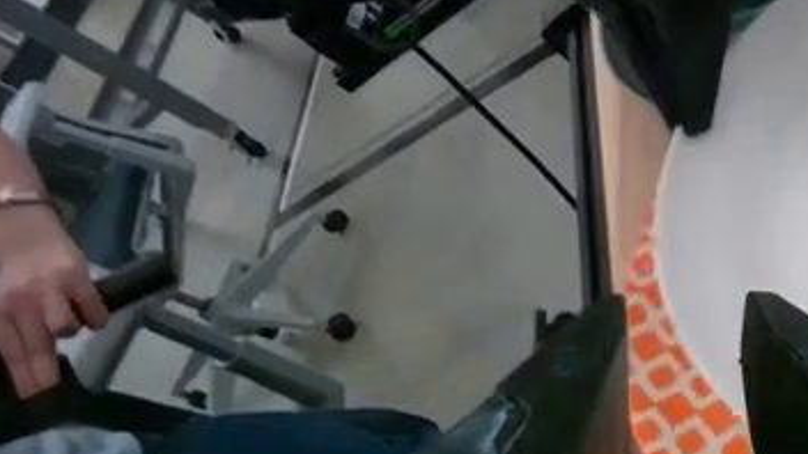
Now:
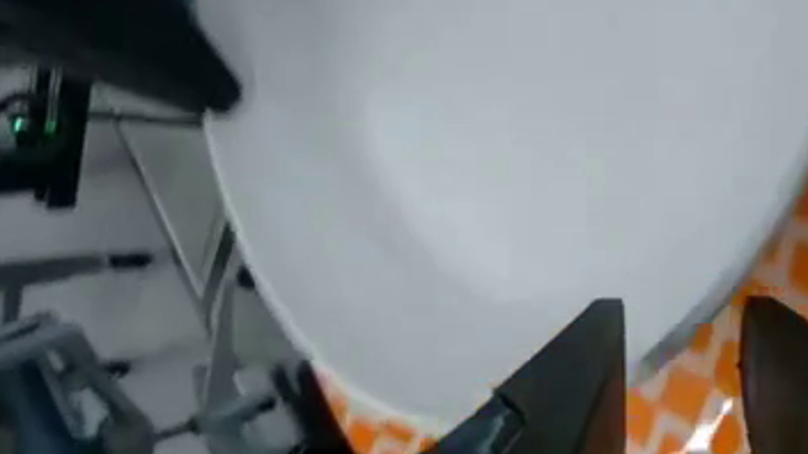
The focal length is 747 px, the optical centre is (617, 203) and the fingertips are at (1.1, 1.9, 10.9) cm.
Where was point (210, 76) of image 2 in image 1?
[699, 108]
